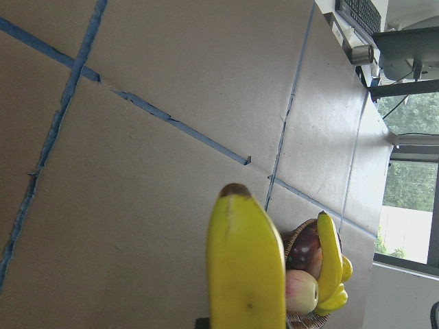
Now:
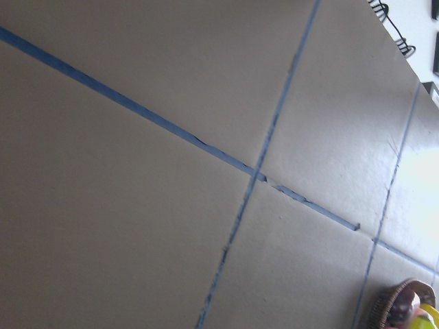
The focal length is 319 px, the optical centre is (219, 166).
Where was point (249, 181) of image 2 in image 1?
[69, 77]
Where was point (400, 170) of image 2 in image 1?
[297, 100]
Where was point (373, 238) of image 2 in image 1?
[269, 176]
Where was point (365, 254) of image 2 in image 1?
[261, 193]
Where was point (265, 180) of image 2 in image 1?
[97, 80]
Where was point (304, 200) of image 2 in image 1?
[169, 118]
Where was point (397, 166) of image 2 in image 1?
[293, 96]
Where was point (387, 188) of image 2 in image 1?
[283, 119]
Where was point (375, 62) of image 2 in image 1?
out of view
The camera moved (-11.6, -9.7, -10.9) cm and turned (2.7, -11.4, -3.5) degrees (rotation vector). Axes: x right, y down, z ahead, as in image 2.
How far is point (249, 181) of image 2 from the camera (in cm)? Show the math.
Match in image 1: (69, 77)
Lens distortion: small
Without the rotation = (69, 77) rotated by (-2.7, 11.4, 3.5) degrees = (147, 92)
Shift in x = 147 − 249 = -102 px
Pixels from centre = 147 − 219 = -72 px
Depth = (focal length × move right − pixels from centre × move ahead) ÷ shift = (319 × (-11.6) − (-72) × (-10.9)) ÷ (-102) = (-3700.4 − 784.8) ÷ (-102) = -4485.2 ÷ (-102) = 44.0 cm
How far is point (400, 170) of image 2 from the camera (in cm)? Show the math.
Match in image 1: (297, 100)
Lens distortion: small
Without the rotation = (297, 100) rotated by (-2.7, 11.4, 3.5) degrees = (371, 119)
Shift in y = 119 − 170 = -51 px
Pixels from centre = 119 − 166 = -47 px
Depth = (focal length × move down − pixels from centre × move ahead) ÷ shift = (319 × (-9.7) − (-47) × (-10.9)) ÷ (-51) = (-3094.3 − 512.3) ÷ (-51) = -3606.6 ÷ (-51) = 70.7 cm
